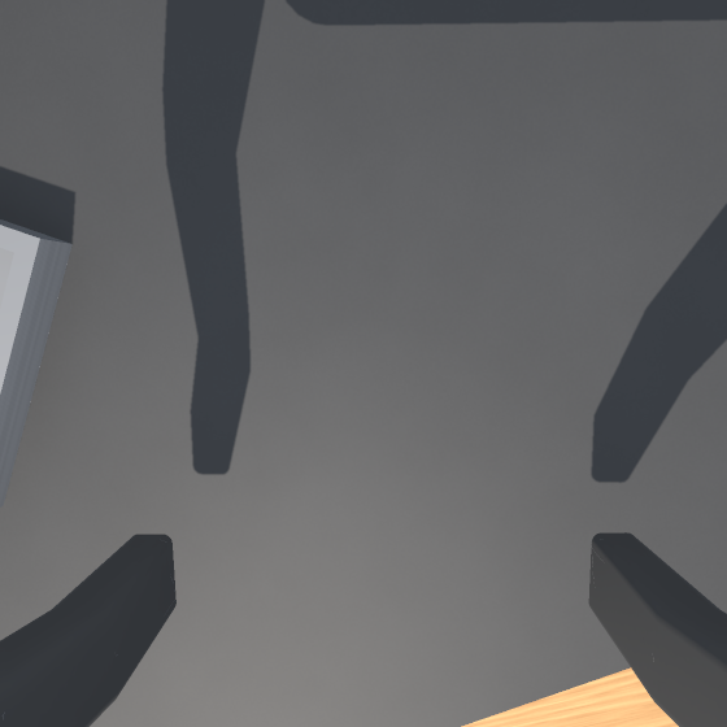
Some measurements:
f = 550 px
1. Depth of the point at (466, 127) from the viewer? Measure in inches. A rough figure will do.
About 5in.
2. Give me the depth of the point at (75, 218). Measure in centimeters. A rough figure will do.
About 15cm.
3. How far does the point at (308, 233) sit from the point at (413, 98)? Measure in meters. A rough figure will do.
About 0.04m.
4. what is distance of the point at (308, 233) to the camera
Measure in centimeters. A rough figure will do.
About 14cm.
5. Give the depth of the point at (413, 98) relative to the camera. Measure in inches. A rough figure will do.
About 5in.
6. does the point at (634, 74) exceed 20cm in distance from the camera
No.
